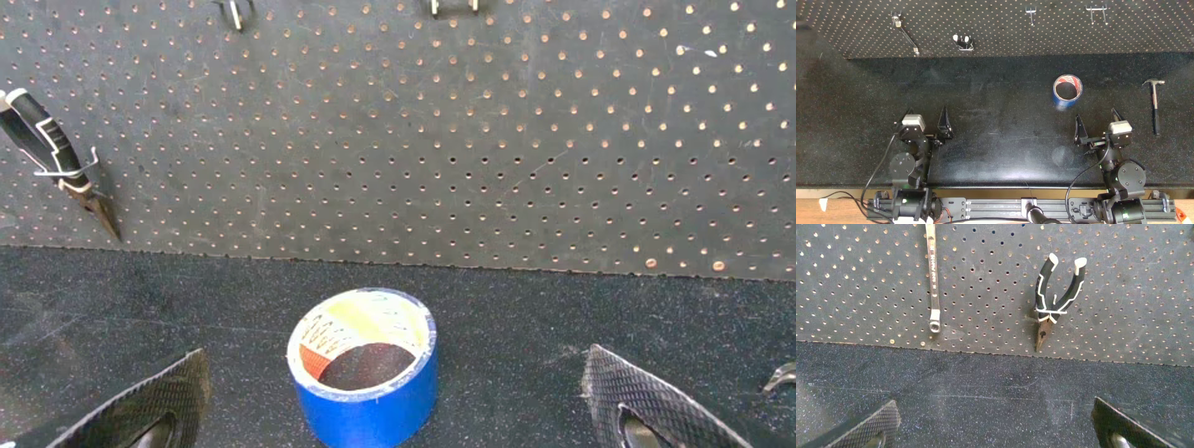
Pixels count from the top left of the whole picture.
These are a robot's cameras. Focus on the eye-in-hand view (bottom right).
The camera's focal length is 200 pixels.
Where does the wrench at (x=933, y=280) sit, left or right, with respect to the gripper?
left

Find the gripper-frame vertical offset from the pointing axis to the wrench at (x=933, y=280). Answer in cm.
1.7 centimetres up

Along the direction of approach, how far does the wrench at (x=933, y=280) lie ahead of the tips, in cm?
21.9 centimetres

